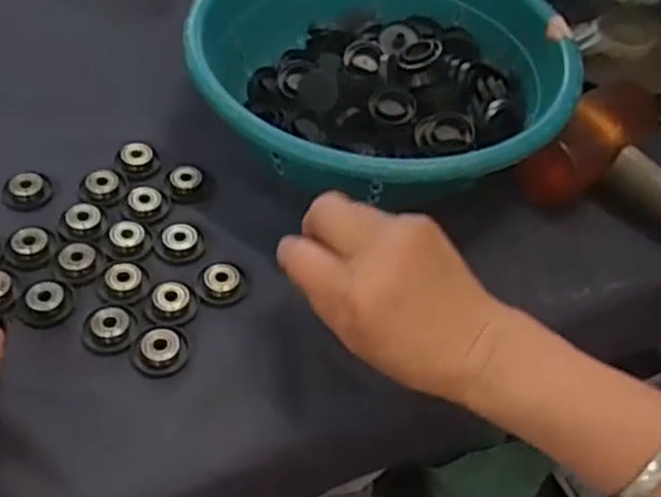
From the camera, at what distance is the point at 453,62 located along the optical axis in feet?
1.90

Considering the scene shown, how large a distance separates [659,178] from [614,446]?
0.803ft

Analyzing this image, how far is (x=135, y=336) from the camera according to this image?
1.466 ft

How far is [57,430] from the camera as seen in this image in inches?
15.75

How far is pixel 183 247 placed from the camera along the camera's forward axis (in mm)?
491

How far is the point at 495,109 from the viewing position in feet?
1.72

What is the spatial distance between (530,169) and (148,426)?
0.31 metres

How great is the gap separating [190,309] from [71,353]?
2.90 inches

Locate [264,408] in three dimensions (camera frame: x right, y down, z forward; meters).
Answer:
(-0.037, 0.089, 0.422)

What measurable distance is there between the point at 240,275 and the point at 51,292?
114 mm

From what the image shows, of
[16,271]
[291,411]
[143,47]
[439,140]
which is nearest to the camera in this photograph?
[291,411]

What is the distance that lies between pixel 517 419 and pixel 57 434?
0.24 metres

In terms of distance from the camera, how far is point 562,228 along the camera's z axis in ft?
1.70

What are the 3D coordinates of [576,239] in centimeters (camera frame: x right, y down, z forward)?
(16.3, -0.6, 50.9)

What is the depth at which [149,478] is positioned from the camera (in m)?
0.40

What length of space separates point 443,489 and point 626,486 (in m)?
0.45

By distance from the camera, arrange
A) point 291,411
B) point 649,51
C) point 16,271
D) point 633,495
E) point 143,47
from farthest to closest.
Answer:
point 143,47
point 649,51
point 16,271
point 291,411
point 633,495

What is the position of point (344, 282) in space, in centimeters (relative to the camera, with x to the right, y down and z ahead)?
(0.6, 1.6, 35.2)

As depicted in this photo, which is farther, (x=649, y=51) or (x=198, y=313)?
(x=649, y=51)

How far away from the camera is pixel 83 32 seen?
27.10 inches

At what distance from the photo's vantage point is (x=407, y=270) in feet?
1.13

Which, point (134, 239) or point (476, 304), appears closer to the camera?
point (476, 304)
